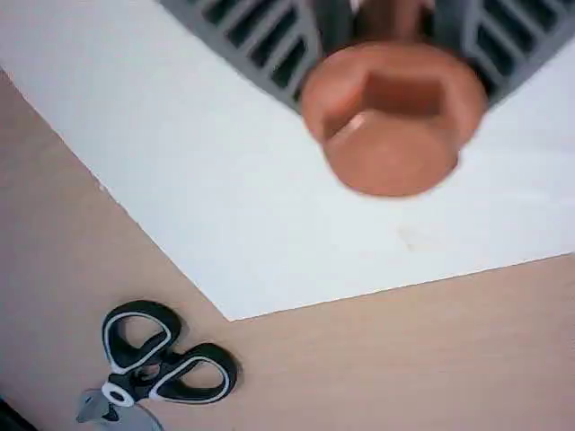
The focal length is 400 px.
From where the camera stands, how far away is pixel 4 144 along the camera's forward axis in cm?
19.2
